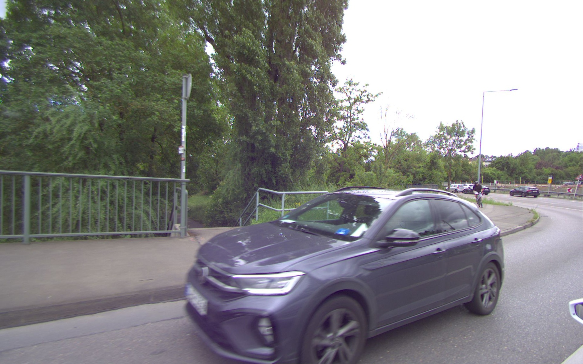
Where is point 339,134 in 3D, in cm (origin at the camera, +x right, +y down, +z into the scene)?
(424, -449, 2805)

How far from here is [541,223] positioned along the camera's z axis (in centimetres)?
1402

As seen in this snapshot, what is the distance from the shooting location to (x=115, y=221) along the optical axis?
7.49 metres

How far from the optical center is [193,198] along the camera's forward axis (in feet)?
180

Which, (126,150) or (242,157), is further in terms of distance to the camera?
(242,157)

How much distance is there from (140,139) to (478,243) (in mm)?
9067

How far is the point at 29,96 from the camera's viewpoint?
26.1ft

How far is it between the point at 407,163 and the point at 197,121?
21187 millimetres

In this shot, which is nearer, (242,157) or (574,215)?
(242,157)

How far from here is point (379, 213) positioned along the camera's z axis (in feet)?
15.9

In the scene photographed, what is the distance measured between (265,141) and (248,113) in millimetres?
1160

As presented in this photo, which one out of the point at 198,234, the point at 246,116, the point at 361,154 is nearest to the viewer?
the point at 198,234

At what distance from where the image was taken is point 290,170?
1207 cm

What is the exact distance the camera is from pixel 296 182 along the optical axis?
12319mm

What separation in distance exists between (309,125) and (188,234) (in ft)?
22.3

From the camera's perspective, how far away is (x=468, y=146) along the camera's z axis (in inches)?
1419

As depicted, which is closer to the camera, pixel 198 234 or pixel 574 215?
pixel 198 234

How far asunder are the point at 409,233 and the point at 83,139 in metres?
7.42

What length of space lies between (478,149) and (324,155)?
1022 inches

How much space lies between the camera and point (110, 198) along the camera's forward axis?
7.73 m

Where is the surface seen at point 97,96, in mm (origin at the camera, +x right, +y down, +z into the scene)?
(-5584, -2397, 8517)

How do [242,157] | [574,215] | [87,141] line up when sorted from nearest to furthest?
[87,141] < [242,157] < [574,215]

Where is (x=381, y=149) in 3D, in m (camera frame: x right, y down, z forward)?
(8.38, -3.15, 28.41)
